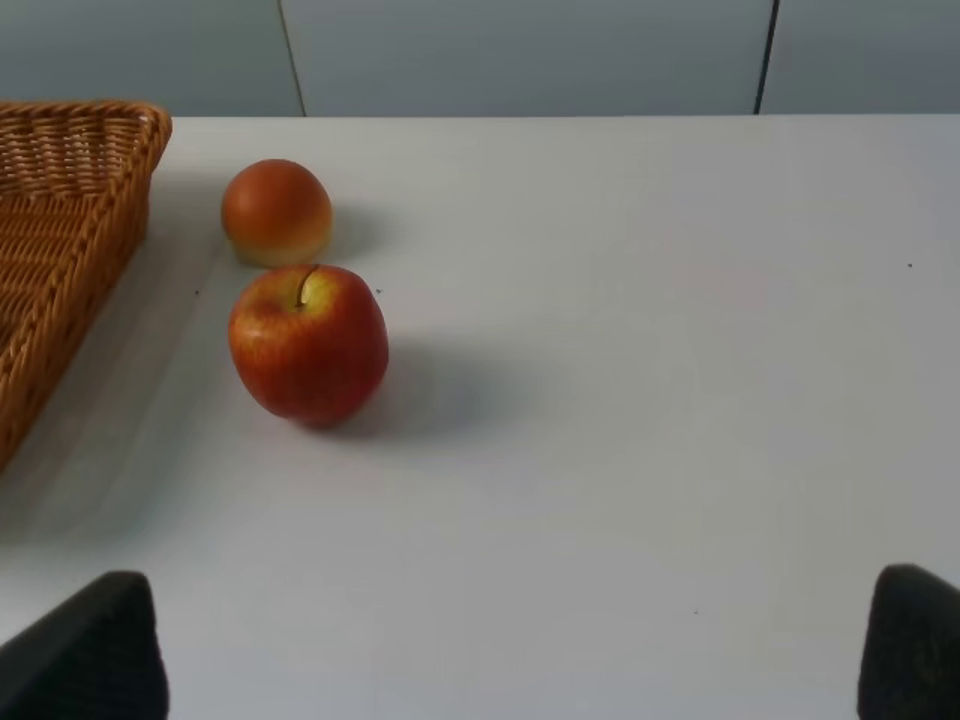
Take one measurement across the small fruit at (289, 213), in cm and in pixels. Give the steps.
Physical span ≈ 6.6 cm
Edges: (221, 213), (332, 213)
Span in the image = 332 - 221 = 111 px
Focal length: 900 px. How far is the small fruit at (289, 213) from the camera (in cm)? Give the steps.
Depth = focal length · physical span / span in the image = 900 · 6.6 / 111 = 53.5 cm
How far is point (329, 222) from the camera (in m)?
0.571
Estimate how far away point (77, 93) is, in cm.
85.4
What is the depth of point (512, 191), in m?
0.601
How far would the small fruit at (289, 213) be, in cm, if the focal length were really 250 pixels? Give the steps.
Depth = focal length · physical span / span in the image = 250 · 6.6 / 111 = 14.9 cm
